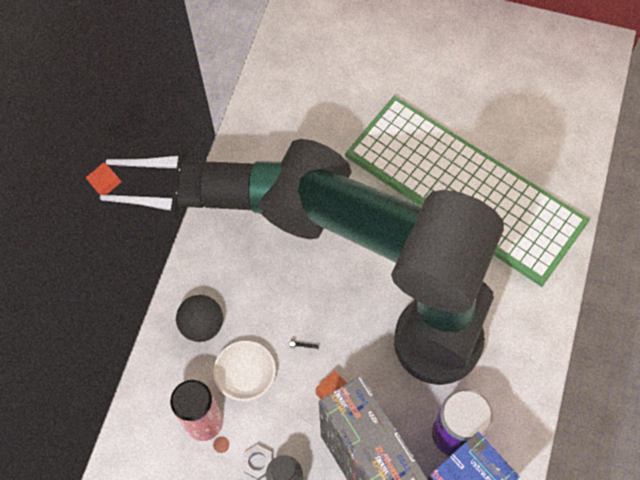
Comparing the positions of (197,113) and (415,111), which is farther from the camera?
(197,113)

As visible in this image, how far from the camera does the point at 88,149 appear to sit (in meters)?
1.606

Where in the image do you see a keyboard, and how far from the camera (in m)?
(461, 166), 1.432 m

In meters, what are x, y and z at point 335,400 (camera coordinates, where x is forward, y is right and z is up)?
(1.099, 0.018, -0.187)

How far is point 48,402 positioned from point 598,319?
4.404 feet

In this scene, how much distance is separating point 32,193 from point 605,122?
2.936 feet

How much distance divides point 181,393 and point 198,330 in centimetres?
13.3

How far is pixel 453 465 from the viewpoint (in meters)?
1.077

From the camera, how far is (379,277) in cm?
138.1

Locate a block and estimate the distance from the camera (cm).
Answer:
(103, 179), 133.9 cm

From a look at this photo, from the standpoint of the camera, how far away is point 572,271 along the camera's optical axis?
138.0 cm

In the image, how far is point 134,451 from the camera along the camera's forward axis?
1286 millimetres

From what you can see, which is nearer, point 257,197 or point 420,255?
point 420,255

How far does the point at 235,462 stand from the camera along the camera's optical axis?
1.278m

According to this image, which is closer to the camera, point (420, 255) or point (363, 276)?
point (420, 255)

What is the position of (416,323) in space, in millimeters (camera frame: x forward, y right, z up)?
(1198, 123, -106)

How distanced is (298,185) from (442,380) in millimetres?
332

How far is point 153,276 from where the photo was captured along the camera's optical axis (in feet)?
7.141

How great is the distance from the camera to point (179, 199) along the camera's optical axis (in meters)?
1.311
